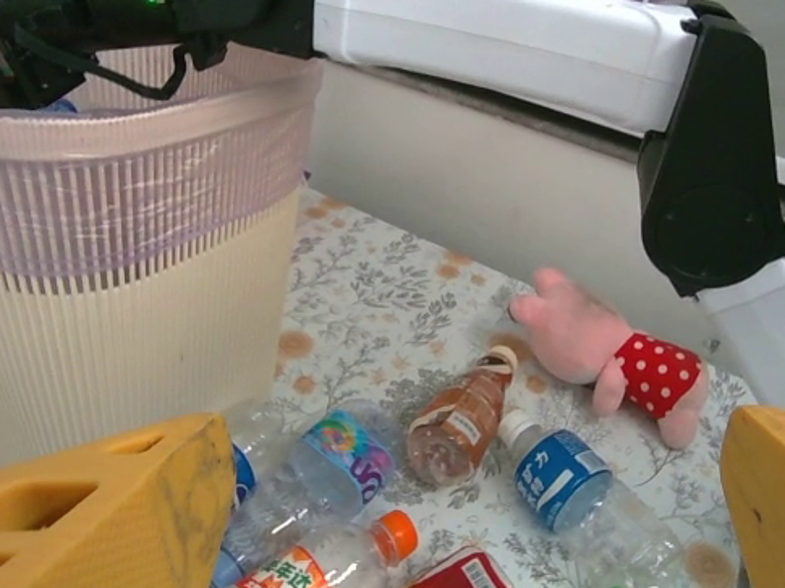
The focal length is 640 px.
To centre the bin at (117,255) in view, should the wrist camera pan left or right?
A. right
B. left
B
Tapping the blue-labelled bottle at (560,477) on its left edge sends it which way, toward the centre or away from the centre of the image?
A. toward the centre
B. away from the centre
B
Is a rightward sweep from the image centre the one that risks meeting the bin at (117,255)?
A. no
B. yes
A
